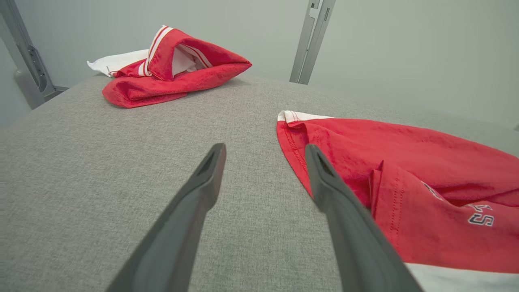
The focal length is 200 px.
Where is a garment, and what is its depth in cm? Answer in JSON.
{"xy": [186, 65], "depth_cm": 32.4}
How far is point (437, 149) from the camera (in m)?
0.23
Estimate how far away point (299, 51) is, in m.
0.68
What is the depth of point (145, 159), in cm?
20.1
